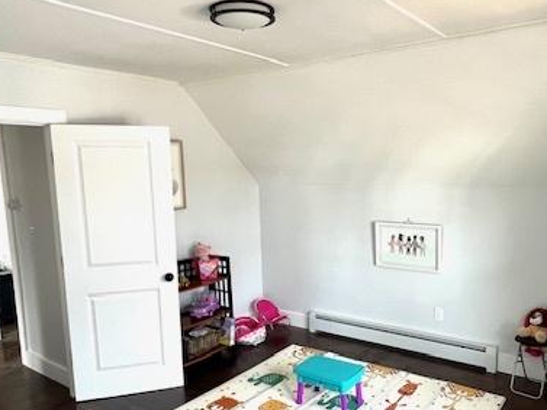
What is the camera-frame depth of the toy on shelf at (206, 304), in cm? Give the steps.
Opposite edges: (189, 306), (220, 306)
Real span across the line of sight ≈ 26.7 cm
Span in pixels = 220 - 189 = 31 px
Focal length ≈ 470 px
Distance from the camera = focal length · real span / span in pixels = 470 · 26.7 / 31 = 404.8 cm
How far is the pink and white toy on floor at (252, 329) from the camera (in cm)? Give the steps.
Opposite edges: (234, 330), (266, 330)
Real span across the line of sight ≈ 30.6 cm
Span in pixels = 266 - 234 = 32 px
Distance from the camera = focal length · real span / span in pixels = 470 · 30.6 / 32 = 449.4 cm
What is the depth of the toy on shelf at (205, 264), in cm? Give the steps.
Opposite edges: (199, 241), (210, 281)
Real span across the line of sight ≈ 36.1 cm
Span in pixels = √((210 - 199)² + (281 - 241)²) = 41 px
Distance from the camera = focal length · real span / span in pixels = 470 · 36.1 / 41 = 413.8 cm
